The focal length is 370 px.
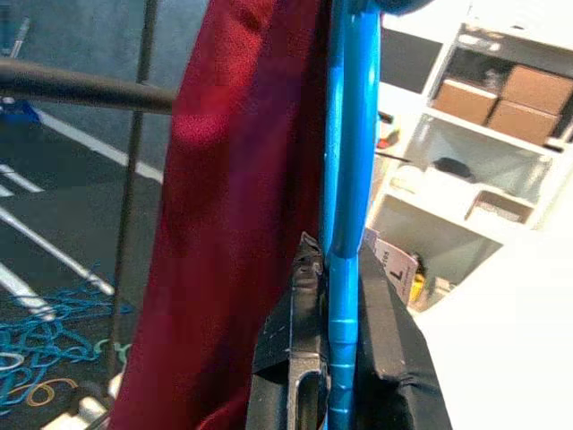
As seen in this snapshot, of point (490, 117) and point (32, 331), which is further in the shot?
point (490, 117)

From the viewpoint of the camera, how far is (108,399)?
0.84 m

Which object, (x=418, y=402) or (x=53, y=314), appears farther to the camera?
(x=53, y=314)

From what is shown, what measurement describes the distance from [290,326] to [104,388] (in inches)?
38.17

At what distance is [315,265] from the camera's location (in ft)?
0.27

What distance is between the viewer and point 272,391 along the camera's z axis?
0.208ft

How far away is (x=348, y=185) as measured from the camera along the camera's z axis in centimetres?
6.2

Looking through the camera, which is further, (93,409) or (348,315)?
(93,409)

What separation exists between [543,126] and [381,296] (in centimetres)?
163.8

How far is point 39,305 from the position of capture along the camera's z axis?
111.9cm

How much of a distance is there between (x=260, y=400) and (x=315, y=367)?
1.1 cm

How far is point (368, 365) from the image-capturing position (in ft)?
0.21

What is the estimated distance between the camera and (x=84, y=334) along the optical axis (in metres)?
1.08

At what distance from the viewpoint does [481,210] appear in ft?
4.98

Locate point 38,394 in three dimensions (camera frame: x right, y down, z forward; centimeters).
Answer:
(-62.3, 45.2, 90.7)

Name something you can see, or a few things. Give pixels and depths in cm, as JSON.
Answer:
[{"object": "blue bar", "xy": [345, 233], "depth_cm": 6.7}]

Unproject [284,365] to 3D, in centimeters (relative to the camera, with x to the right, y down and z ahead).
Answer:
(-0.1, 2.7, 6.5)

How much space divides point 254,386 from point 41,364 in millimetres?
1175
